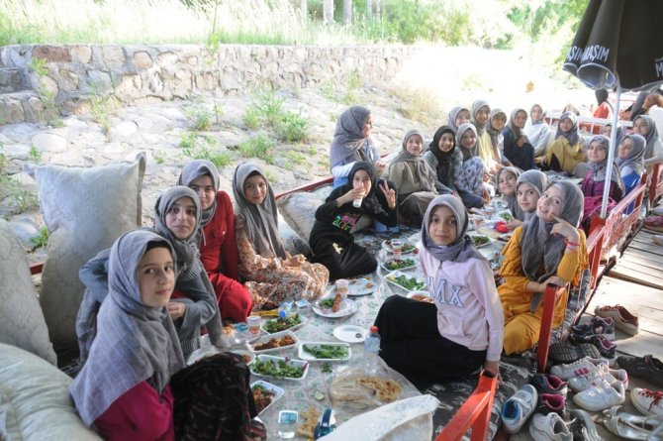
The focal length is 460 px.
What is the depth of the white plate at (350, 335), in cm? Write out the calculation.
Edge pixels: (332, 330), (366, 337)
Real size ≈ 23.7 cm
Apparent size = sqrt((366 - 332)^2 + (337 - 330)^2) = 35 px
Depth = focal length * real size / apparent size = 460 * 23.7 / 35 = 311.5 cm
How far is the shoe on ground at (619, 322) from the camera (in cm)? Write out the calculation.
Edge pixels: (598, 306), (637, 333)
Real size ≈ 40.9 cm
Apparent size = sqrt((637 - 598)^2 + (333 - 306)^2) = 47 px
Depth = focal length * real size / apparent size = 460 * 40.9 / 47 = 400.3 cm
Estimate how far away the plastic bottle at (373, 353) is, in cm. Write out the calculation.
Edge pixels: (373, 325), (370, 374)
Real size ≈ 30.0 cm
Apparent size = sqrt((373 - 370)^2 + (374 - 325)^2) = 49 px
Depth = focal length * real size / apparent size = 460 * 30.0 / 49 = 281.6 cm
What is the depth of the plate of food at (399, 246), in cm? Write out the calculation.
Edge pixels: (381, 247), (416, 246)
Real size ≈ 34.5 cm
Apparent size = sqrt((416 - 381)^2 + (247 - 246)^2) = 35 px
Depth = focal length * real size / apparent size = 460 * 34.5 / 35 = 453.4 cm
